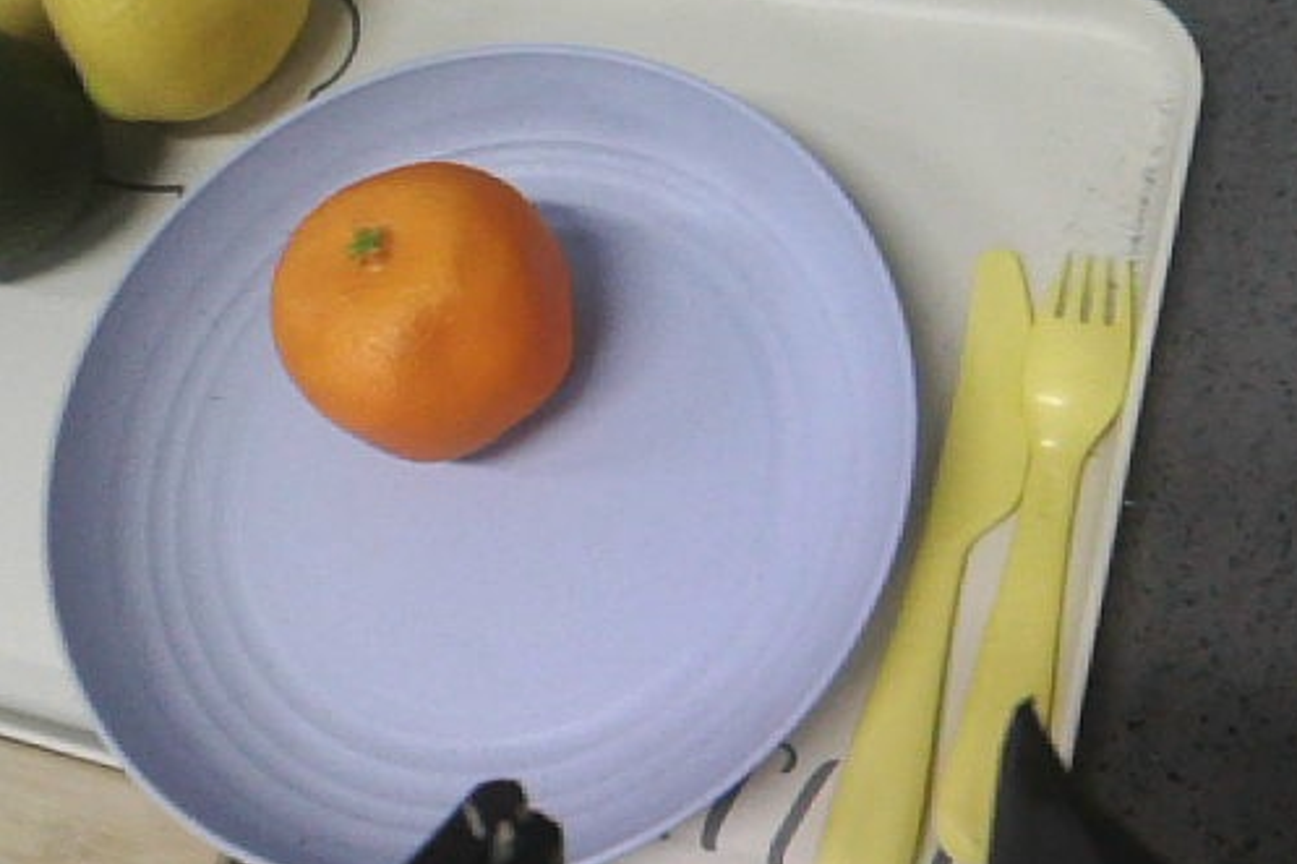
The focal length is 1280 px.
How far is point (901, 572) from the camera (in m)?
0.32
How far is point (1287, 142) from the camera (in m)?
0.34
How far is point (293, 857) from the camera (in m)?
0.29
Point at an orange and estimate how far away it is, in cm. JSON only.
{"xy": [421, 288], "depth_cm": 29.1}
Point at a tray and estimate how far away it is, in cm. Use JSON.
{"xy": [990, 105], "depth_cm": 35.2}
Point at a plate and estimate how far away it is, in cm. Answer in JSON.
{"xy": [322, 632], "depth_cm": 33.8}
